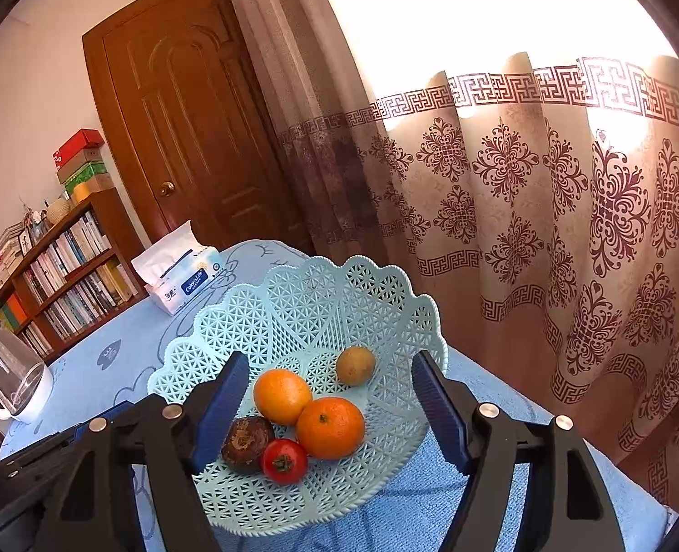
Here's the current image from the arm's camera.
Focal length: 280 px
Which is nearer in depth, pixel column 308, row 408 or pixel column 317, row 386? pixel column 308, row 408
Relative to pixel column 170, row 288, how far back does pixel column 320, row 87 sit, in m? Number only. 0.383
Distance of pixel column 163, row 222 from camera < 1.5 meters? True or false? True.
I'm wondering how far pixel column 317, row 386 is from pixel column 170, row 288. [m] Number only. 0.296
Depth to pixel column 416, row 141, please. [m] Number only. 0.532
Estimate how far from the lens pixel column 401, row 336 is. [m] Number only. 0.183
Estimate how far pixel column 163, row 222 lies from pixel column 308, row 408 in the physical scene. [m] Number only. 1.355
